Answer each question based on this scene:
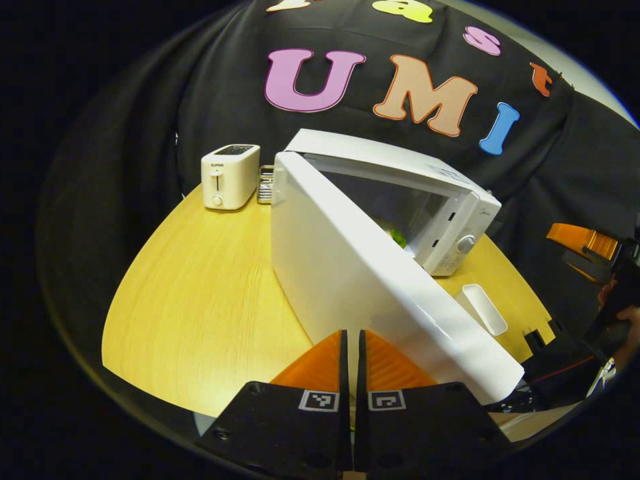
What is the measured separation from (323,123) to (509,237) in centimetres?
109.3

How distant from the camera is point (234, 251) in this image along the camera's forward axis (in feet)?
1.409

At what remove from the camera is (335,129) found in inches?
24.59

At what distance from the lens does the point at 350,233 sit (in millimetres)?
148

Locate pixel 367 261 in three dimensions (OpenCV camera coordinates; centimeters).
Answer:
(3.0, 1.6, 13.2)

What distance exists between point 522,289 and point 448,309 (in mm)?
690

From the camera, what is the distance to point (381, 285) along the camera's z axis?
0.122 meters

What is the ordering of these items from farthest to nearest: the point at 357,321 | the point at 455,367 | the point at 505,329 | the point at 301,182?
the point at 505,329 > the point at 301,182 > the point at 357,321 > the point at 455,367

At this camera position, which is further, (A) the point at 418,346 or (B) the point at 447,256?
(B) the point at 447,256

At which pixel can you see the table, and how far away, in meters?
[194, 300], 0.307 meters

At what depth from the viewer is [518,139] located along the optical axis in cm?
49.7

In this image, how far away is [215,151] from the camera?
0.510m

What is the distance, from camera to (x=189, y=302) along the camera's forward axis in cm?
30.0

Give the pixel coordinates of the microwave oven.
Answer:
(394, 200)

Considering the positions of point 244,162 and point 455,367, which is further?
point 244,162

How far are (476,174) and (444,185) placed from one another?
0.573 meters

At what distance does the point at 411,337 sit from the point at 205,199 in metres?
0.585

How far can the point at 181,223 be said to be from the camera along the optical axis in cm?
46.8

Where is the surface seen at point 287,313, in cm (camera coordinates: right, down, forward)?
(-5.7, 13.6, 32.9)
